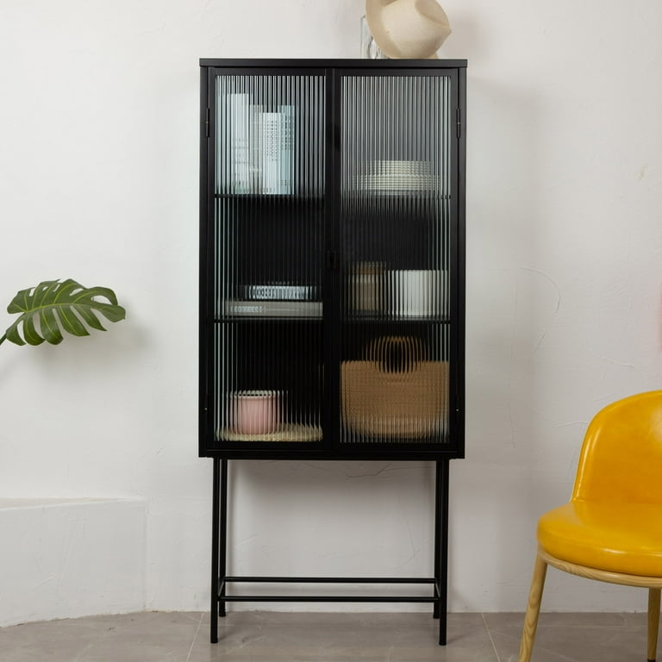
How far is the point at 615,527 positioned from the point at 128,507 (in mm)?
1616

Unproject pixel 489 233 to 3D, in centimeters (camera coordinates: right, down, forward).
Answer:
(56, -35, 261)

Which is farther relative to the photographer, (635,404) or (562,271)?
(562,271)

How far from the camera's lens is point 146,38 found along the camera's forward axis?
2574 mm

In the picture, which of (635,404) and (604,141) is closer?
(635,404)

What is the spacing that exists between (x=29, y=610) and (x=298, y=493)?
0.99m

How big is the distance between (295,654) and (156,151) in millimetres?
1739

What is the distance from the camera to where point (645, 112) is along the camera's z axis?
8.50ft

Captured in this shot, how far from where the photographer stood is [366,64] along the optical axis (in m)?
2.24

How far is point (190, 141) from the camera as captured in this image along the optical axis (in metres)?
2.59

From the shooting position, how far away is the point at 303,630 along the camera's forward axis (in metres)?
2.46

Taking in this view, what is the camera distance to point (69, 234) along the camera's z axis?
8.50 feet

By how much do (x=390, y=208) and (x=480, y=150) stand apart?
534mm

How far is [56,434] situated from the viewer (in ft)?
8.57

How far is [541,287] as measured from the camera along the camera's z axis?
2617 millimetres

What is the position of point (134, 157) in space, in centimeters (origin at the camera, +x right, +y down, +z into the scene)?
(-69, -61, 259)

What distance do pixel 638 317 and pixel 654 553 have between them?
113 centimetres

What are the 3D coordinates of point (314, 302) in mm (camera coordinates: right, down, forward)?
(-52, -90, 2283)

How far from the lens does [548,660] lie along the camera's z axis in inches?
88.9

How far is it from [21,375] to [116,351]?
0.35m
